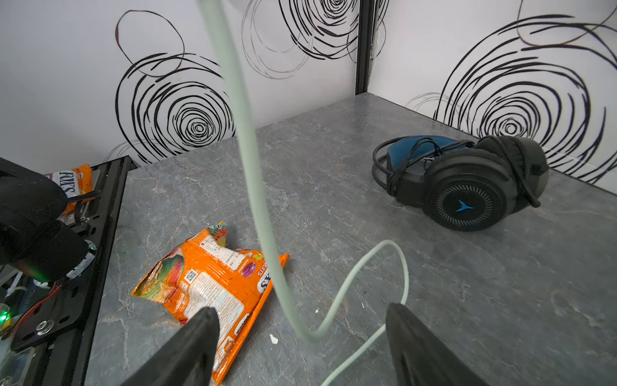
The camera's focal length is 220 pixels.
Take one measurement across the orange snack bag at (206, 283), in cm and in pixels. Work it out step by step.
Actual size ~ 13.3 cm
Endpoints: (173, 249), (249, 329)
Size in pixels = sqrt((249 - 173)**2 + (329 - 249)**2) = 110 px
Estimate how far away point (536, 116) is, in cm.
40.3
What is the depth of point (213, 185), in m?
0.43
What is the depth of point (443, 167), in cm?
26.9
